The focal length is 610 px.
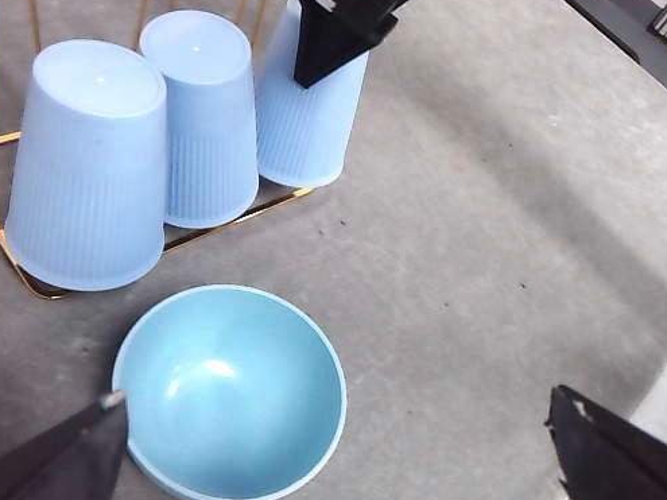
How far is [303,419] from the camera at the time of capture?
0.342 m

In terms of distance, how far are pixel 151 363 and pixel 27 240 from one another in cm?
8.9

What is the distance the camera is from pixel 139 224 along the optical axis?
319 mm

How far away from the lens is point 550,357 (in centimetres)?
48.2

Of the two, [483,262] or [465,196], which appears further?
[465,196]

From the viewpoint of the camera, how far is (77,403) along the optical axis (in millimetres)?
337

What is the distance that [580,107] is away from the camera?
2.454 ft

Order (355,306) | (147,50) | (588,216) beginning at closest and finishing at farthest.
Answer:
(147,50) → (355,306) → (588,216)

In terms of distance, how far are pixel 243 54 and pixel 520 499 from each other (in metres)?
0.324

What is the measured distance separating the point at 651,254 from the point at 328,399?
17.13 inches

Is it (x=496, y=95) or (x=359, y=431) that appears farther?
(x=496, y=95)

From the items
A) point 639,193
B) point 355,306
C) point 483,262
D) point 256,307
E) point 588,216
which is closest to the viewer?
point 256,307

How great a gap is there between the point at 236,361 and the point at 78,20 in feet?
1.111

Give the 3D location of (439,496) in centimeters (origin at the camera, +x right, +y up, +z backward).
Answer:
(6.6, -15.4, -37.9)

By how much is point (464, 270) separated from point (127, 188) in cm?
30.0

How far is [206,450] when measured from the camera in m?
0.337

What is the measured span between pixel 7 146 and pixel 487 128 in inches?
17.65

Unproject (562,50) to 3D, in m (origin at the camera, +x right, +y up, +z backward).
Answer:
(0.307, 0.267, -0.825)

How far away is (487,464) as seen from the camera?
15.92 inches

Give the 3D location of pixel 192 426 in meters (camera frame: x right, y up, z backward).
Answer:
(-0.079, -0.099, -0.342)

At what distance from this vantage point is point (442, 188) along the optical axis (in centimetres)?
56.1

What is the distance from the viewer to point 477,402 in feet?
1.415

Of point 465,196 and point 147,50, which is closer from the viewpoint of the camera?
point 147,50
